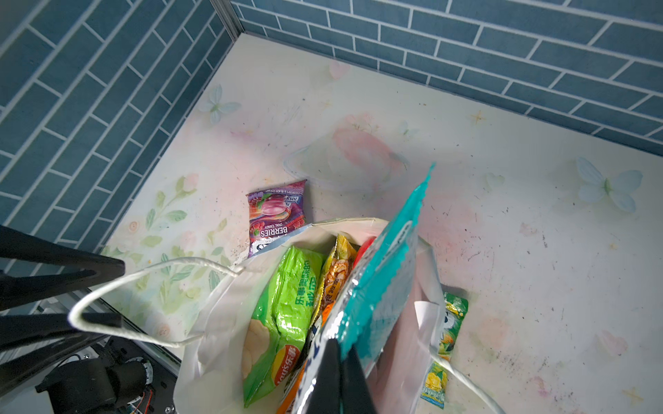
Compare the depth of the spot at (171, 283) and the spot at (201, 329); which is closer to the camera?
1. the spot at (171, 283)
2. the spot at (201, 329)
-> 2
Range to the spot at (302, 80)?
1. 108.1 inches
2. 49.8 inches
3. 22.9 inches
-> 3
please estimate depth for the spot at (518, 202)
1. 33.3 inches
2. 17.4 inches
-> 2
Let me know the depth of the spot at (593, 335).
1. 2.0 inches
2. 14.7 inches
3. 3.8 inches
4. 7.5 inches
-> 2
